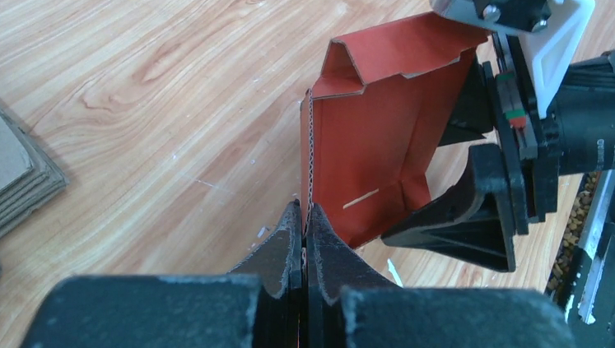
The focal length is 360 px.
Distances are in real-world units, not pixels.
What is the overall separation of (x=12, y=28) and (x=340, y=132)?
0.863 feet

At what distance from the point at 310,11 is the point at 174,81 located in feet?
0.500

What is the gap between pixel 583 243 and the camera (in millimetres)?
325

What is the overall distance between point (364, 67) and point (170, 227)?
0.168 meters

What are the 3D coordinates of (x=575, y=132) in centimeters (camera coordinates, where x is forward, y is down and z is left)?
(16.0, -1.9, -12.2)

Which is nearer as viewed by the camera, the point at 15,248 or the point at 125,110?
the point at 15,248

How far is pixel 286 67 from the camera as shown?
312 mm

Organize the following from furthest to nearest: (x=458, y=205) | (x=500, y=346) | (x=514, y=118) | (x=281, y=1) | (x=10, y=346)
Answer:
(x=281, y=1) → (x=10, y=346) → (x=458, y=205) → (x=514, y=118) → (x=500, y=346)

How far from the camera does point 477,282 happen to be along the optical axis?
0.919 ft

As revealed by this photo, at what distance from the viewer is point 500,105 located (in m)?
0.155

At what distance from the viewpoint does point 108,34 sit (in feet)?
0.921

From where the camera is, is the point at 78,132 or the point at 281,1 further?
the point at 281,1

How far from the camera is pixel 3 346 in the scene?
19.5 cm

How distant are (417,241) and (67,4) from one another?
0.323 meters

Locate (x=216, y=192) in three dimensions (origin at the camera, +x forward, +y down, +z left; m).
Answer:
(0.256, 0.014, 0.065)

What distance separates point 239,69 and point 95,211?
15.4 centimetres

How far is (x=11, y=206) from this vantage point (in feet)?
0.638

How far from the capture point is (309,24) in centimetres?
33.7

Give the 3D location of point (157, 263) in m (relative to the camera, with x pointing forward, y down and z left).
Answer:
(0.229, 0.058, 0.097)

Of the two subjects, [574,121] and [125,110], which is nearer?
[574,121]

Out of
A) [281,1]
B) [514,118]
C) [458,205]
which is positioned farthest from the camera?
[281,1]

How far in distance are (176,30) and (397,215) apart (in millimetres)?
236

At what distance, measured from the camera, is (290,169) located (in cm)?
27.7
